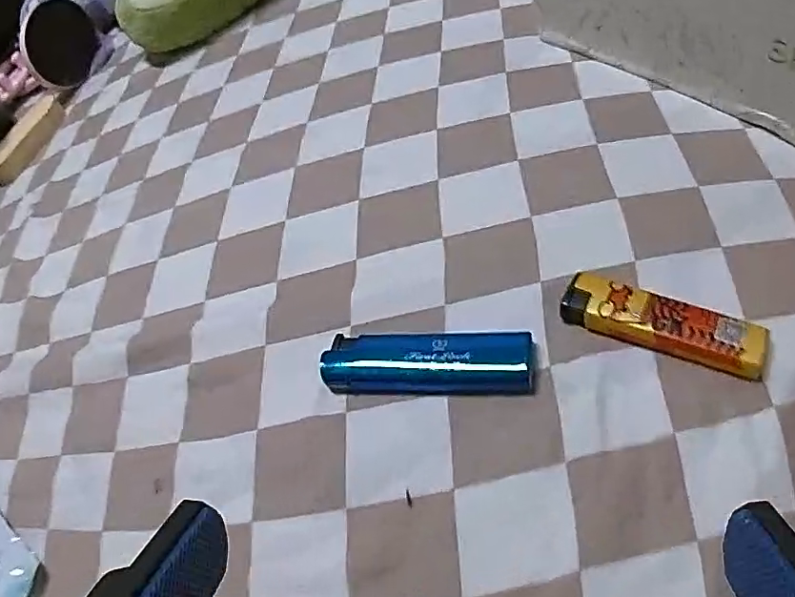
the shiny metallic-blue lighter at (449, 363) real-world length: 3 in
depth at the shiny metallic-blue lighter at (449, 363): 8 in
the yellow-and-orange printed lighter at (623, 312) depth estimate: 8 in
